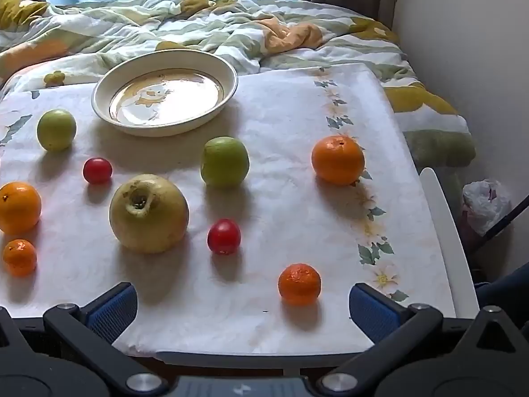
Side to side, the width of the small red fruit seen at (224,235) is about 0.03 m.
As the crow flies, the white bowl seen at (202,82) to the small red fruit seen at (224,235) is 0.27 m.
In the comparison between the white bowl and the small red fruit seen at (224,235), the closer to the camera is the small red fruit.
